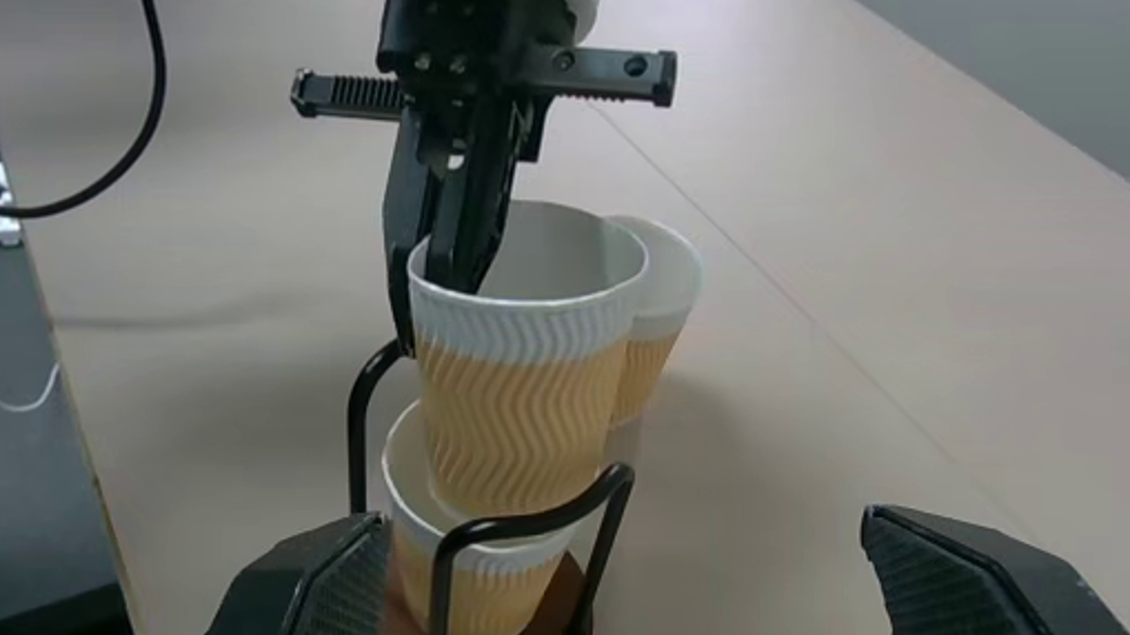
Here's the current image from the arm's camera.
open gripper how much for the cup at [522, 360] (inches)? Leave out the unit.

2

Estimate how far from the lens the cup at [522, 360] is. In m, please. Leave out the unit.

0.23

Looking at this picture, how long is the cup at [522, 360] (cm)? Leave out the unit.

10

